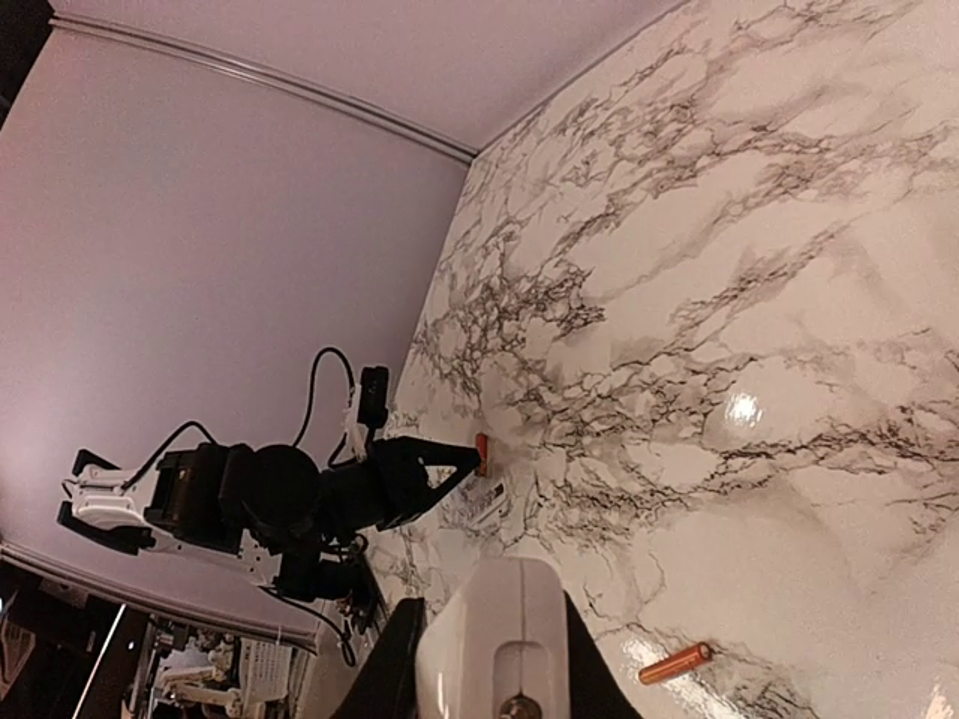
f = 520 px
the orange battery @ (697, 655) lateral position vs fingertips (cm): right: 11
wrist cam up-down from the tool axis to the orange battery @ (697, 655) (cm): down: 13
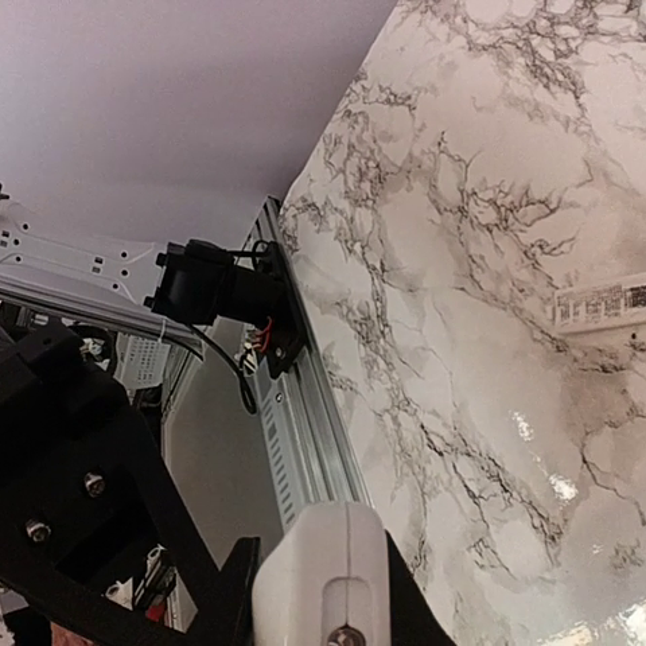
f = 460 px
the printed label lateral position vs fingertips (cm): right: 15
